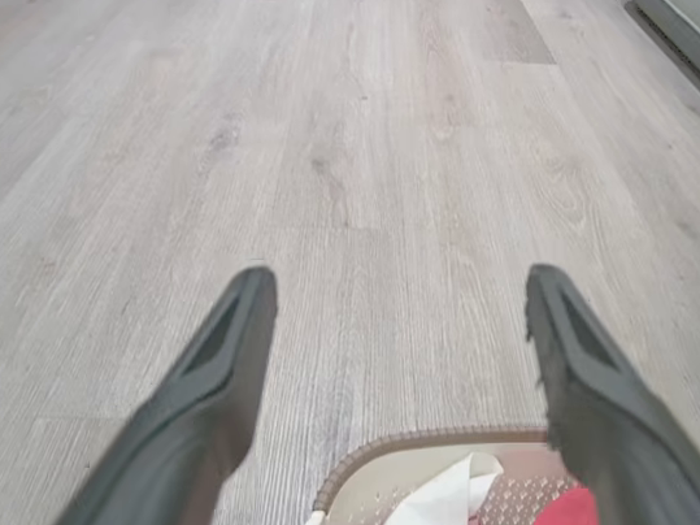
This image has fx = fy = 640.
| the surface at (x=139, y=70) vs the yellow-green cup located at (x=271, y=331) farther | yellow-green cup not visible |
| basket pixel | (x=395, y=469) |
| the surface at (x=172, y=217) distance to camera | 90.5 cm |
